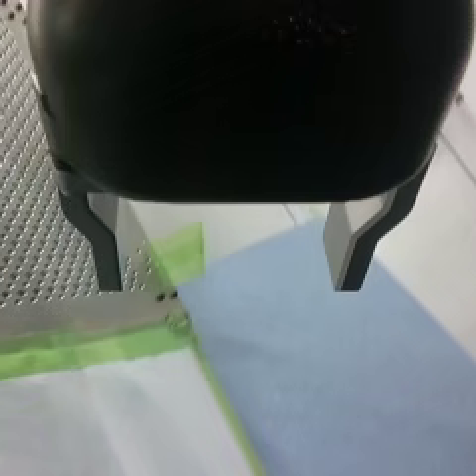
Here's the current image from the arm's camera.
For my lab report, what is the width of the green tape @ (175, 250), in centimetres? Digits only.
6.7
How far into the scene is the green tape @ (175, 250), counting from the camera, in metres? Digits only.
0.848
